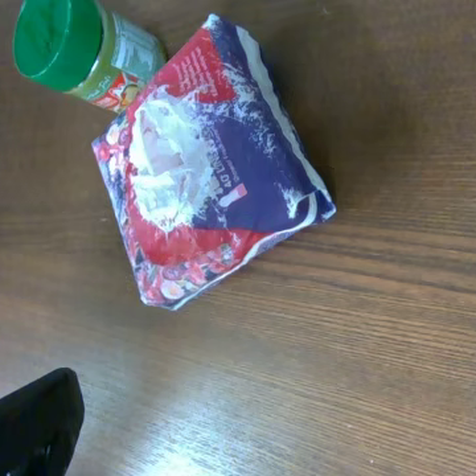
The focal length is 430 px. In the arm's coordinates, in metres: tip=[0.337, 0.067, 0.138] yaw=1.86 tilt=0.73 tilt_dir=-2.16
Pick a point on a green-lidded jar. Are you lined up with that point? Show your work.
Green-lidded jar: pixel (85, 52)
Going straight down, the gripper lands at: (432, 331)
Error right in the picture ~ -0.196 m
Error up in the picture ~ 0.172 m
Picture right, in the arm's axes = (cos(yaw), sin(yaw)) = (cos(1.86), sin(1.86)) = (-0.285, 0.958)
Picture up, in the arm's axes = (-sin(yaw), cos(yaw)) = (-0.958, -0.285)
Move = error right * picture right + error up * picture up = -0.196 * (-0.285, 0.958) + 0.172 * (-0.958, -0.285) = (-0.109, -0.237) m
Goal = tip + move = (0.337, 0.067) + (-0.109, -0.237) = (0.228, -0.170) m
Length of the move = sqrt((-0.109)**2 + (-0.237)**2) = 0.261 m
Lined up (within 0.02 m)? 0.261 >= 0.02, so no
